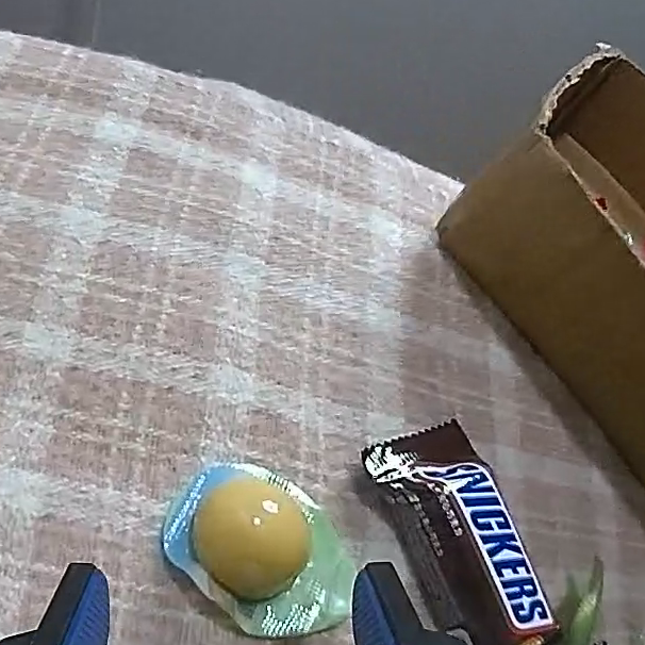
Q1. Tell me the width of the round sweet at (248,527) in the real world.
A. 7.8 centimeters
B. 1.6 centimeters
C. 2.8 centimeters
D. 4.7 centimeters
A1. C

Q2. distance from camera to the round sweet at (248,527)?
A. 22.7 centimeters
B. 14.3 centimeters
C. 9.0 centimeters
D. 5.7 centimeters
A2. B

